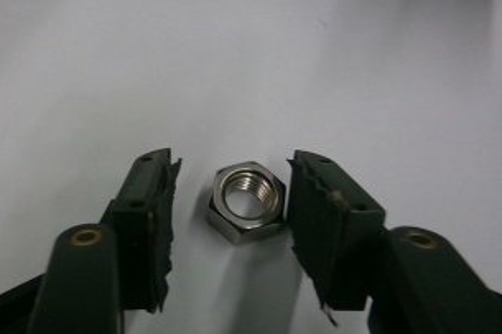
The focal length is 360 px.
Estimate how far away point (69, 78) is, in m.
0.135
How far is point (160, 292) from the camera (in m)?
0.078
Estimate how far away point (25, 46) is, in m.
0.142
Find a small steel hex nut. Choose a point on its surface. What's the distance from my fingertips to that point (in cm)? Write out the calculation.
Where the fingertips would meet: at (229, 191), depth ≈ 11.4 cm
Small steel hex nut: at (246, 176), depth ≈ 10.7 cm
Ahead = object depth − fingertip depth = 10.7 − 11.4 = -0.7 cm
Right of the fingertips ≈ 0.4 cm
Down from the fingertips ≈ -0.5 cm
Straight-line distance = √(ahead² + right² + down²) = √((-0.7)² + 0.4² + (-0.5)²) = 0.9 cm
